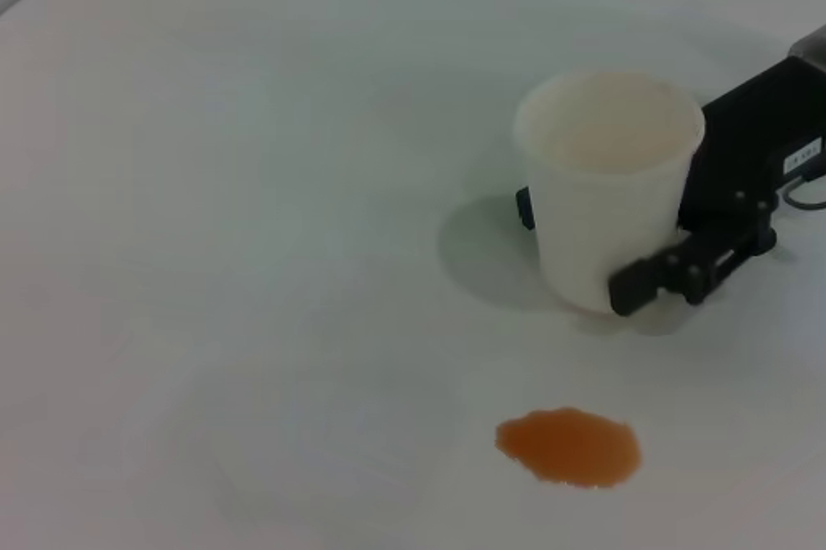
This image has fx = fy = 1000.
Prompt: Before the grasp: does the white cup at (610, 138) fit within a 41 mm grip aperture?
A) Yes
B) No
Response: B)

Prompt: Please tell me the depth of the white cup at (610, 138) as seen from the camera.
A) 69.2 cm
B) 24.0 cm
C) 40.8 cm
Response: C)

